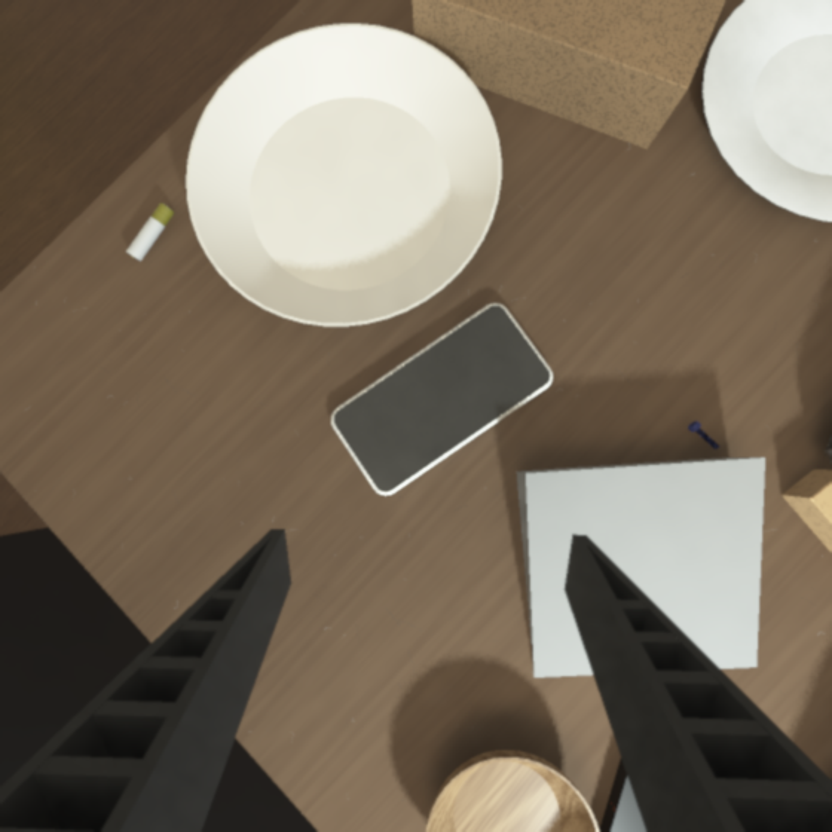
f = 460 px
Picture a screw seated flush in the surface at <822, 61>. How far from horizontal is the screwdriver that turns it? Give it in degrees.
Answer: Approx. 90°
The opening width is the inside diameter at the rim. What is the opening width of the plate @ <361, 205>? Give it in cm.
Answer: Approx. 21.1 centimetres
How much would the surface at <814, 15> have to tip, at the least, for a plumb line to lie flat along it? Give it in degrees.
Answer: Approx. 68°
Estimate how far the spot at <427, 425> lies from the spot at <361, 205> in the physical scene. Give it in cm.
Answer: Approx. 16.7 centimetres
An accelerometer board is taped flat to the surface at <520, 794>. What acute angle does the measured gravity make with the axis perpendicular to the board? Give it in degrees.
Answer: Approx. 0°
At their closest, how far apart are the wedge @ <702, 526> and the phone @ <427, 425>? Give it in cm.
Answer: Approx. 3.6 centimetres
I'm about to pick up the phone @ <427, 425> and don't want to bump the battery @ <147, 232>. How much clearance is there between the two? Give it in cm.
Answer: Approx. 18.4 centimetres
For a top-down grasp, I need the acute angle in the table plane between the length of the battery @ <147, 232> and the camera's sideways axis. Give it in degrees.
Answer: Approx. 57°
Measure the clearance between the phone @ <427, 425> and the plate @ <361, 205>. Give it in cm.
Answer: Approx. 3.1 centimetres
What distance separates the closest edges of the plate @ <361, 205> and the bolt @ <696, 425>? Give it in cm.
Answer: Approx. 18.4 centimetres
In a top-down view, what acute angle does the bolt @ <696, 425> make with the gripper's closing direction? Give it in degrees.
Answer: Approx. 44°
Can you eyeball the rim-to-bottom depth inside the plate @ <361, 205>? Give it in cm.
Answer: Approx. 2.5 centimetres
